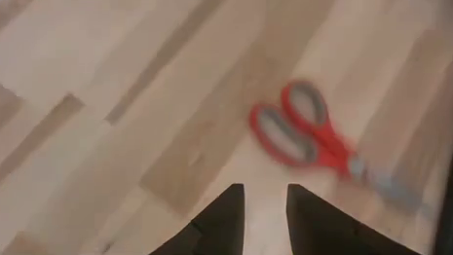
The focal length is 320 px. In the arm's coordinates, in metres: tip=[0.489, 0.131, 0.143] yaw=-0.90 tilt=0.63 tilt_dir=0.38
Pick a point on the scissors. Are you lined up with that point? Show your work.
Scissors: pixel (298, 137)
Where the gripper would land if it went straight down: (211, 208)
Error right in the picture ≈ 0.078 m
Error up in the picture ≈ 0.062 m
Picture right, in the arm's axes = (cos(yaw), sin(yaw)) = (cos(-0.90), sin(-0.90)) = (0.622, -0.783)
Picture up, in the arm's axes = (-sin(yaw), cos(yaw)) = (0.783, 0.622)
Move = error right · picture right + error up · picture up = 0.078 · (0.622, -0.783) + 0.062 · (0.783, 0.622) = (0.097, -0.023) m
Goal = tip + move = (0.489, 0.131) + (0.097, -0.023) = (0.586, 0.108) m
Length of the move = √(0.097² + (-0.023)²) = 0.100 m
Lined up (within 0.02 m)? 0.100 ≥ 0.02, so no
